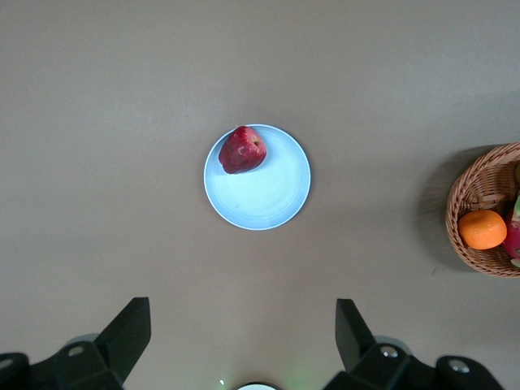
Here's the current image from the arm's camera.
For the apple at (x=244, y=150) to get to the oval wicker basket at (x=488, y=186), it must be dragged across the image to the right.
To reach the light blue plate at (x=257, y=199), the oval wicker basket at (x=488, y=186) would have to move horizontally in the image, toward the left.
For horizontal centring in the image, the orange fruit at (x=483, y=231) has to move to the left.
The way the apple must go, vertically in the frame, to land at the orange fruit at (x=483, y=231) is down.
